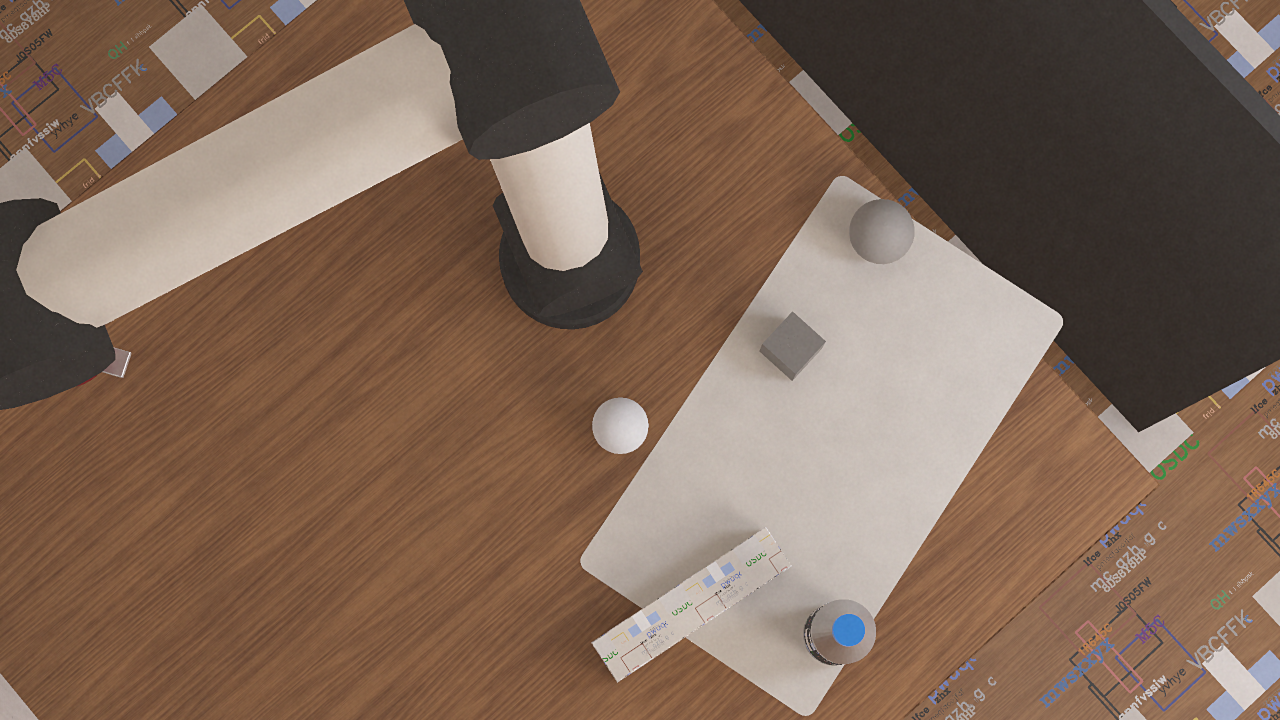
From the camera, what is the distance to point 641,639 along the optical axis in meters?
2.03

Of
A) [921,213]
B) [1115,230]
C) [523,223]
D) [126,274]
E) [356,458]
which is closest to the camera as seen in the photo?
[126,274]

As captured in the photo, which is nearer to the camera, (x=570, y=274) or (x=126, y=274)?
(x=126, y=274)

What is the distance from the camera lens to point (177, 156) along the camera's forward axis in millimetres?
1432

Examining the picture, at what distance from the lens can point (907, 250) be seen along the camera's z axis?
209.9cm

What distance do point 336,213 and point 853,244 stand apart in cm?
53.5

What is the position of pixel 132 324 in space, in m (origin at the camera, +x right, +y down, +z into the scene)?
(-0.522, -0.037, 2.121)

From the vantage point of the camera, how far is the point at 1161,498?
301.9 centimetres

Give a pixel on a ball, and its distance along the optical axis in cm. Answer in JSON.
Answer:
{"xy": [620, 425], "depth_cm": 205.1}

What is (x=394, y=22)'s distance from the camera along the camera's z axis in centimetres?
217.6

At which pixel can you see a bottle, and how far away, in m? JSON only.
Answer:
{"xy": [839, 632], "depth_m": 1.927}

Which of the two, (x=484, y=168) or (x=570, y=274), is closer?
(x=570, y=274)

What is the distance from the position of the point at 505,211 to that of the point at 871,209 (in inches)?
14.72

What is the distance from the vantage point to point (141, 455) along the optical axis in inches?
82.64

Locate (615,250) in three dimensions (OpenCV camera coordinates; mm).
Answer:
(-24, -105, 1983)

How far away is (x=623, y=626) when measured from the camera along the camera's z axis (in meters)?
2.04

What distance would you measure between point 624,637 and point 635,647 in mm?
15

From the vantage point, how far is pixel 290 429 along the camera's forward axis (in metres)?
2.10

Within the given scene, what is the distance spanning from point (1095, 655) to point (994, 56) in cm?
98.5
